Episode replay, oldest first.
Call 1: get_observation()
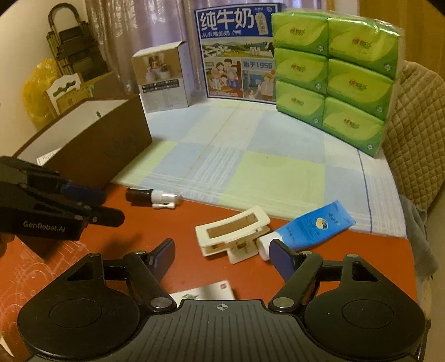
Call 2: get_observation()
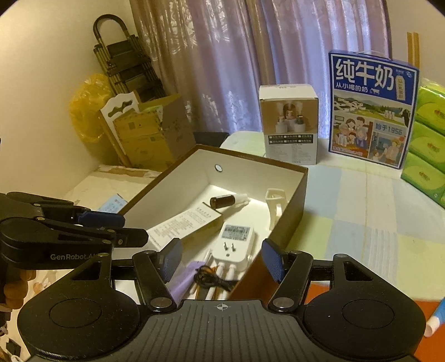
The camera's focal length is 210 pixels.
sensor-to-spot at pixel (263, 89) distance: 45.1 centimetres.
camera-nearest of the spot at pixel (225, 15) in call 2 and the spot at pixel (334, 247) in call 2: The spot at pixel (334, 247) in call 2.
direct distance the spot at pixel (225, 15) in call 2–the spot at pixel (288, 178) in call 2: 135.3 centimetres.
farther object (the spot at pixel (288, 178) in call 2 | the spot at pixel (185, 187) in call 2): The spot at pixel (185, 187) in call 2.
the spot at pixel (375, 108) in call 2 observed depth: 36.5 centimetres.
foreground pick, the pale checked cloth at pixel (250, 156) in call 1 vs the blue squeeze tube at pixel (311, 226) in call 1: The blue squeeze tube.
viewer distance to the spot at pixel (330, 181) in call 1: 30.4 centimetres.
